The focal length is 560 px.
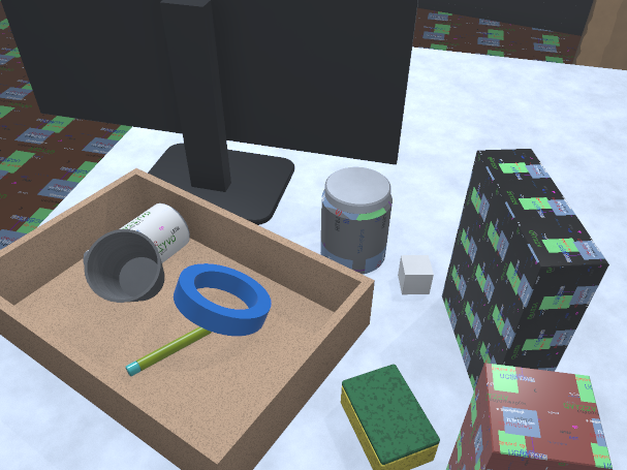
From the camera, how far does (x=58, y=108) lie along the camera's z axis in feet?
2.816

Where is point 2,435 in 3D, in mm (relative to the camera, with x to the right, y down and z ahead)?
(-310, 200, 554)

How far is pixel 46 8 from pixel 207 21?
236 millimetres

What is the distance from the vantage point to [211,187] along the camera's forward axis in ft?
2.784

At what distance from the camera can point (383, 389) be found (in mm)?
552

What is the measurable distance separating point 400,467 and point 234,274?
296 mm

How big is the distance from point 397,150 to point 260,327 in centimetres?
30.6

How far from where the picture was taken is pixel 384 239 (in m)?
0.708

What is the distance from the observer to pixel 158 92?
795 millimetres

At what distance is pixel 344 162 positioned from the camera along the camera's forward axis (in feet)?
3.050

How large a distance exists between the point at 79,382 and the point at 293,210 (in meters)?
0.387

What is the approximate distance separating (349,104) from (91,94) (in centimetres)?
38.3

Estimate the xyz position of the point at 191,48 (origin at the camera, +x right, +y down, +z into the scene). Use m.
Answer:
(-0.152, -0.233, 0.709)

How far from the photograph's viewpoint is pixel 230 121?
0.796 meters

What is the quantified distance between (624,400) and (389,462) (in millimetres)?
281

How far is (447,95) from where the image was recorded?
1114mm

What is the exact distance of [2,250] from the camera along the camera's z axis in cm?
65.0

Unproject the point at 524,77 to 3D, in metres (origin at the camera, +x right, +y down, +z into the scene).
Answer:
(0.441, -0.328, 1.177)
